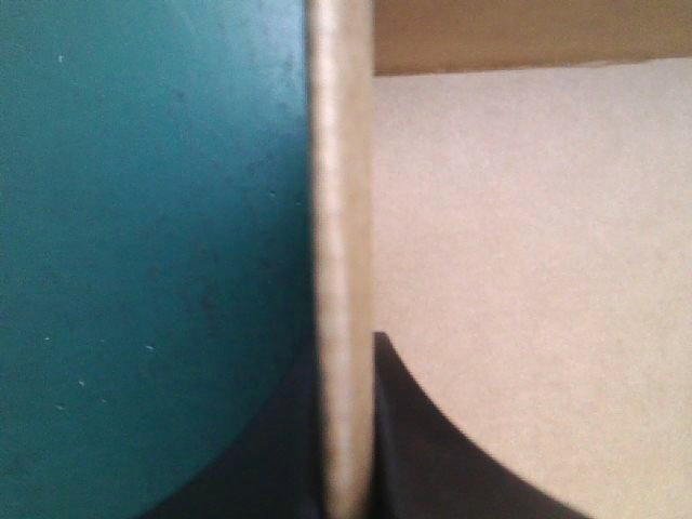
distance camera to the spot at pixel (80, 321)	7.9 inches
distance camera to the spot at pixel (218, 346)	8.0 inches
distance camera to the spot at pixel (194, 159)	7.4 inches
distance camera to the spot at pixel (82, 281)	7.8 inches
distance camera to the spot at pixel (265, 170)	7.5 inches
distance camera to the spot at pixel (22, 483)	8.5 inches
